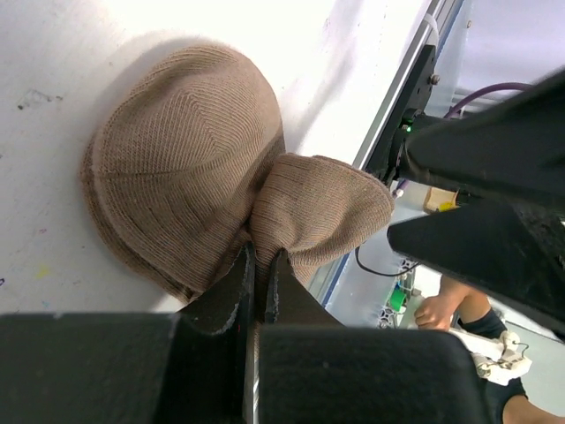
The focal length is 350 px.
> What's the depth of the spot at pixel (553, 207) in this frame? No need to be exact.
Around 92 millimeters
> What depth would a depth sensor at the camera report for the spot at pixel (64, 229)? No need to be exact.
Around 92 millimeters
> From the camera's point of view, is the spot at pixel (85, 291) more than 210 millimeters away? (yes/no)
No
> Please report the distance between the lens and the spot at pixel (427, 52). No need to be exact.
Around 330 millimeters
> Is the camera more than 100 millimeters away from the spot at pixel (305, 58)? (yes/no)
Yes
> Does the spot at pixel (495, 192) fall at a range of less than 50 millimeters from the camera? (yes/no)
No
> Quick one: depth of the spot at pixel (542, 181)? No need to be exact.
Around 93 millimeters
